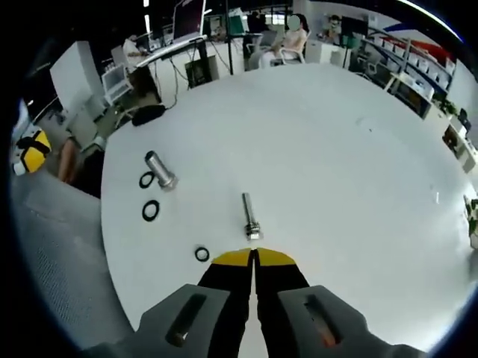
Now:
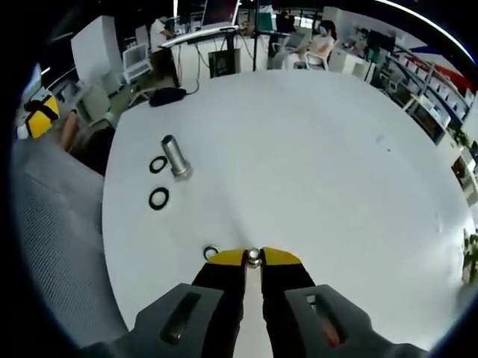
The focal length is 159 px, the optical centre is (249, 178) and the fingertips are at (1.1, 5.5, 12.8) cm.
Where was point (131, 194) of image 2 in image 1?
[126, 209]
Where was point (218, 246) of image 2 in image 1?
[208, 246]
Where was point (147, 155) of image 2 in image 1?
[136, 172]
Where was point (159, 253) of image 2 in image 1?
[156, 260]
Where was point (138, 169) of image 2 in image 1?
[129, 186]
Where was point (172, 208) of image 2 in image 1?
[163, 218]
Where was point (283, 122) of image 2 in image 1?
[260, 121]
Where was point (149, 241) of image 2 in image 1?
[147, 250]
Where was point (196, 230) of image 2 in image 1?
[186, 235]
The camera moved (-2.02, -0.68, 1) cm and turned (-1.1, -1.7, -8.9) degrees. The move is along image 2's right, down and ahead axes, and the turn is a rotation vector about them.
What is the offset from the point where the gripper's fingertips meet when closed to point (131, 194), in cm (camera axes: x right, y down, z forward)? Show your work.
In image 1: (126, 209)
Lens distortion: too large to triangulate
Depth ~ 19.6 cm
Right of the camera ~ -18.6 cm
Down from the camera ~ 2.5 cm
From the fingertips = (right, down, depth) - fingertips = (-18.6, 2.5, 19.6) - (1.1, 5.5, 12.8) = (-19.7, -3.0, 6.8) cm
Would the fingertips close on that exact spot? no
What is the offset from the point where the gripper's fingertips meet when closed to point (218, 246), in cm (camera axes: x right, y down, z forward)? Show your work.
In image 1: (208, 246)
Lens distortion: too large to triangulate
Depth ~ 16.3 cm
Right of the camera ~ -3.5 cm
Down from the camera ~ 7.7 cm
From the fingertips = (right, down, depth) - fingertips = (-3.5, 7.7, 16.3) - (1.1, 5.5, 12.8) = (-4.6, 2.2, 3.5) cm
Would the fingertips close on that exact spot? no
